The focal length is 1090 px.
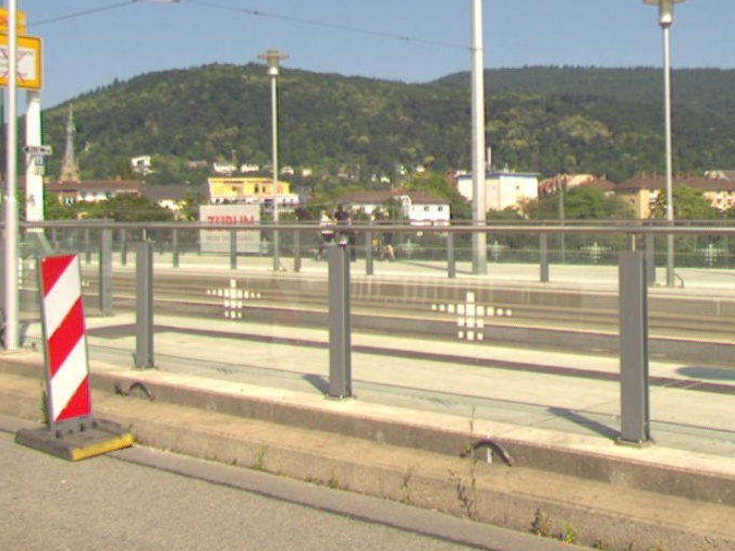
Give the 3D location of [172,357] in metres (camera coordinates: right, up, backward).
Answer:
(-1.50, -0.61, -8.58)

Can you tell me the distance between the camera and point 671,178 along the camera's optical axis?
16.5 metres

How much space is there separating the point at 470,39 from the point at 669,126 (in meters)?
11.9

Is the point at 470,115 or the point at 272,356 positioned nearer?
the point at 272,356

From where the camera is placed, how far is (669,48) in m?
16.4

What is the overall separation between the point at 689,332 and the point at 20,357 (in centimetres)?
668

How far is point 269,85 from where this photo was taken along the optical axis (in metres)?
22.5

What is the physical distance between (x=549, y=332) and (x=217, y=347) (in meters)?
3.97

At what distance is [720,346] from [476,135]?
18.1 m

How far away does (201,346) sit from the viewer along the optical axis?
920 cm

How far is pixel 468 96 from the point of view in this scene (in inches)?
1088

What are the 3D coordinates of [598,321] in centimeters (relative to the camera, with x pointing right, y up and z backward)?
(274, -52, -1279)

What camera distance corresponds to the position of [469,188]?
91.1 ft

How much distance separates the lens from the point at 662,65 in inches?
646

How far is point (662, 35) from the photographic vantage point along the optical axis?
16.4 meters

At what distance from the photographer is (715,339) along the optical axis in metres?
10.7

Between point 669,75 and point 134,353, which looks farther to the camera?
point 669,75

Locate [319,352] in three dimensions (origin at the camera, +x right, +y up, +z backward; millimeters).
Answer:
(-359, -574, -8623)

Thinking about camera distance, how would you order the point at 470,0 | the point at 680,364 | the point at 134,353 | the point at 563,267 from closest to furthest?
the point at 134,353 < the point at 680,364 < the point at 470,0 < the point at 563,267

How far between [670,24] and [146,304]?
37.5 ft

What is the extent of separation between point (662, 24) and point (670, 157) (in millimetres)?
1996

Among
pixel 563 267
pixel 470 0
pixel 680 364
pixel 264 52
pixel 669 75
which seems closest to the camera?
pixel 680 364

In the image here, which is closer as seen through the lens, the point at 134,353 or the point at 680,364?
the point at 134,353
